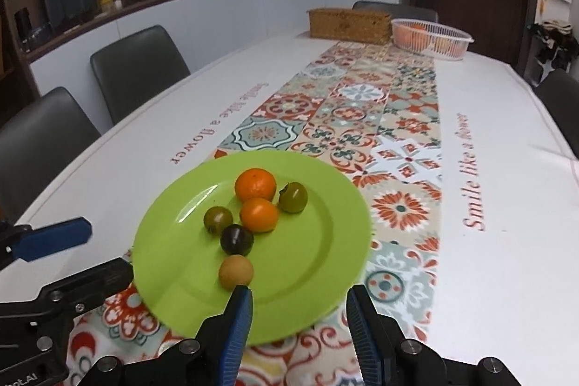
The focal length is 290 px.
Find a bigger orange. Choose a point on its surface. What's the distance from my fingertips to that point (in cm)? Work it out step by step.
Where the fingertips would meet: pixel (302, 294), depth ≈ 12.9 cm
Bigger orange: pixel (255, 181), depth ≈ 26.4 cm
Ahead = object depth - fingertip depth = 26.4 - 12.9 = 13.5 cm
Right of the fingertips ≈ -4.3 cm
Down from the fingertips ≈ -6.8 cm
Distance = sqrt(ahead^2 + right^2 + down^2) = sqrt(13.5^2 + (-4.3)^2 + (-6.8)^2) = 15.7 cm
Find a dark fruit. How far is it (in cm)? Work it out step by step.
Location: (237, 240)
Opposite edges: (220, 239), (253, 240)
Size in pixels = sqrt((253 - 220)^2 + (240 - 239)^2) = 33 px
True size ≈ 2.8 cm
Distance = focal length * true size / size in pixels = 290 * 2.8 / 33 = 24.6 cm
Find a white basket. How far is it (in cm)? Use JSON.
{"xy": [428, 38], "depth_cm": 62.0}
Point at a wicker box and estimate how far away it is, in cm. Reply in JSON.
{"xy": [332, 23], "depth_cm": 75.3}
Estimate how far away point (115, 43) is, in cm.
74.7
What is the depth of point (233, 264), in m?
0.211
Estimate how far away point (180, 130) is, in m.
0.425
